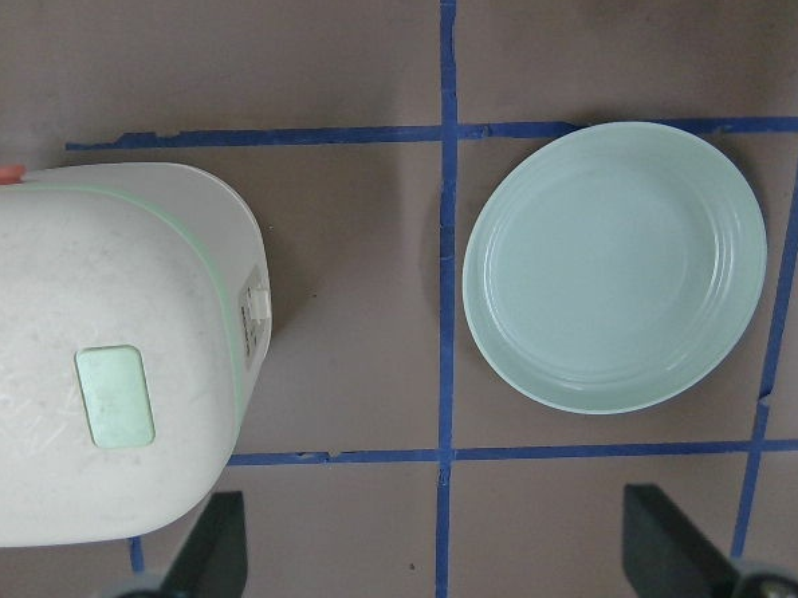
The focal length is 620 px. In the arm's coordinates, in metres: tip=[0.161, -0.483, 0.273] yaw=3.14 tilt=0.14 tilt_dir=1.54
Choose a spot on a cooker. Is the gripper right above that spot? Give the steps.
Cooker: pixel (99, 303)
Where the gripper would land: (403, 269)
Offset right in the picture ~ -0.122 m
Offset up in the picture ~ 0.031 m (as if seen from straight overhead; perspective puts the point's pixel below the landing spot)
Picture right, in the arm's axes = (cos(yaw), sin(yaw)) = (cos(3.14), sin(3.14)) = (-1.000, 0.002)
Picture up, in the arm's axes = (-sin(yaw), cos(yaw)) = (-0.002, -1.000)
Move = offset right * picture right + offset up * picture up = -0.122 * (-1.000, 0.002) + 0.031 * (-0.002, -1.000) = (0.122, -0.031) m
New position = tip + move = (0.161, -0.483) + (0.122, -0.031) = (0.283, -0.514) m
Distance to move = sqrt(0.122**2 + (-0.031)**2) = 0.126 m
Lined up (within 0.02 m)? 0.126 >= 0.02, so no
